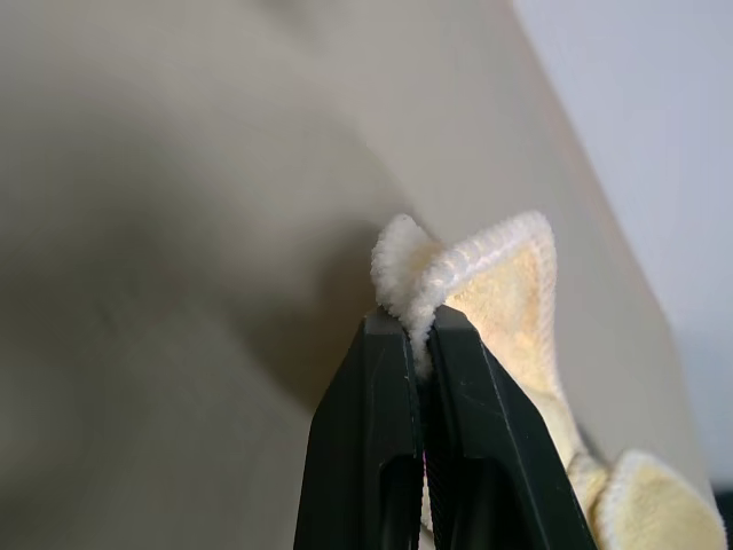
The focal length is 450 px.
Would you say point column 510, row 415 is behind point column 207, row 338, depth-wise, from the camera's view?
no
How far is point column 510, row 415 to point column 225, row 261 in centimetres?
7.7 cm
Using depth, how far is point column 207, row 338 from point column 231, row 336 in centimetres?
0.6 cm
